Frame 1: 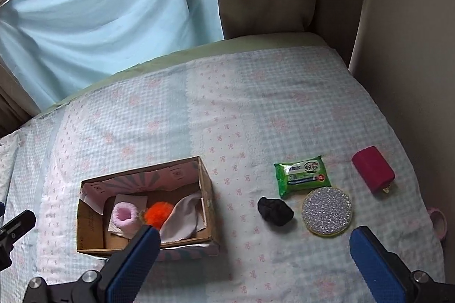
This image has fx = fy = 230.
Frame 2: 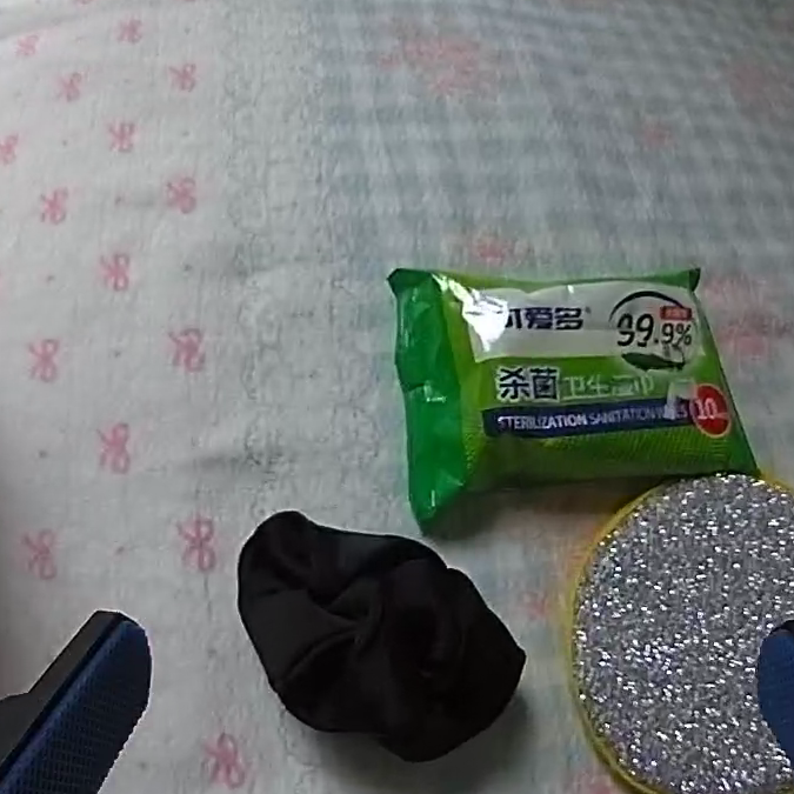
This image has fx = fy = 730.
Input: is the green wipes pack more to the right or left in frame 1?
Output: right
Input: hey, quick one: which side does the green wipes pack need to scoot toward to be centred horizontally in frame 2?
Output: left
